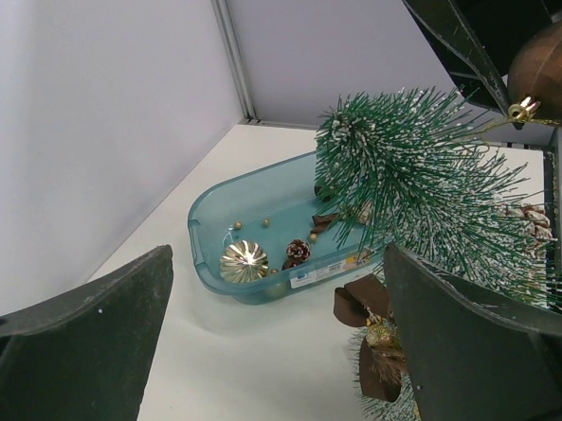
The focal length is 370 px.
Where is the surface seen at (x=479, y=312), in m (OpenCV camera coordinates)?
(0.043, 0.022, 0.080)

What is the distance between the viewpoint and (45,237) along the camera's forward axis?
1.972ft

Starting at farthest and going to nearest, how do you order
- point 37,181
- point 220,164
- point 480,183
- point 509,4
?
point 220,164, point 37,181, point 509,4, point 480,183

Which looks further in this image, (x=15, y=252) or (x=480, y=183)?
(x=15, y=252)

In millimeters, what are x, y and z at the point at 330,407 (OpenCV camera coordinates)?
(59, 236, 441)

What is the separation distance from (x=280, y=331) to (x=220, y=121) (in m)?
0.608

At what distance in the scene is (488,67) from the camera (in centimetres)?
20.0

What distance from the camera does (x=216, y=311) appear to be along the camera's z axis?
57.3cm

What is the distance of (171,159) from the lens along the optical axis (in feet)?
2.695

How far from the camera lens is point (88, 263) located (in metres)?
0.680

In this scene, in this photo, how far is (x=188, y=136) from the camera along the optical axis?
33.72 inches

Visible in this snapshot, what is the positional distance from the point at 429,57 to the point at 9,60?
0.736 metres

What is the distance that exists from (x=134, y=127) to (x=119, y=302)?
27.20 inches

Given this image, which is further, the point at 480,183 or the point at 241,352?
the point at 241,352

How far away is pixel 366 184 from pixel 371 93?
30.81 inches

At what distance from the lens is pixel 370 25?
30.09 inches

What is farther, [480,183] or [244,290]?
[244,290]

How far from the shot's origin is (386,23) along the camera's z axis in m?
0.749

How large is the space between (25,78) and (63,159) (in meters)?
0.130

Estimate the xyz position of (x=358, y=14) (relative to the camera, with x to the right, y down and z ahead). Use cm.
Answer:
(16.1, -40.7, 76.1)

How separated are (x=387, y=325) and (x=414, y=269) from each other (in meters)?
0.101

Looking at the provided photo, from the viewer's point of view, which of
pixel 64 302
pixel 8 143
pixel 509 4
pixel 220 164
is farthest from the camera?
pixel 220 164

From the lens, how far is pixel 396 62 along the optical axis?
0.792 metres
